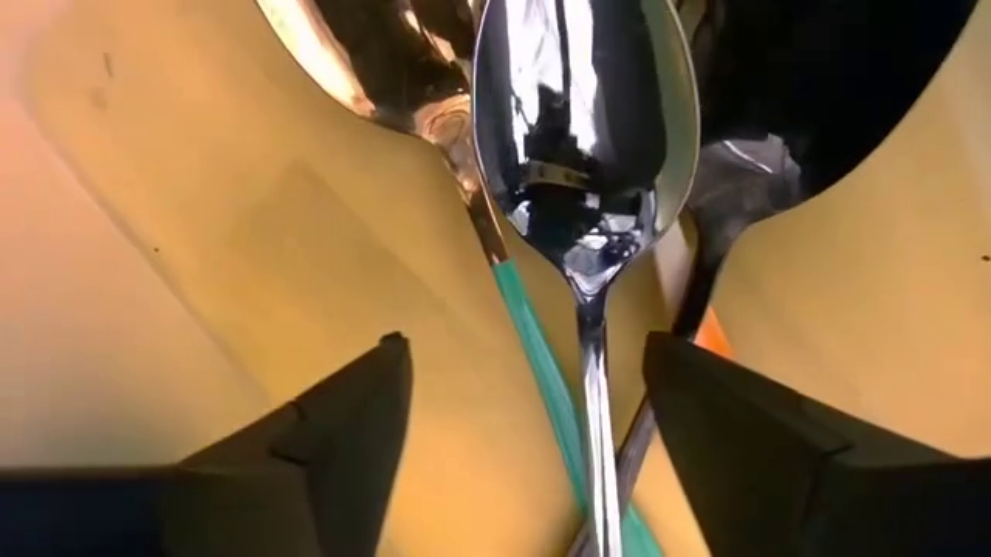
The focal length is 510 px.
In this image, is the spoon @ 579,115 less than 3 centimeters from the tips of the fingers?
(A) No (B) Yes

A

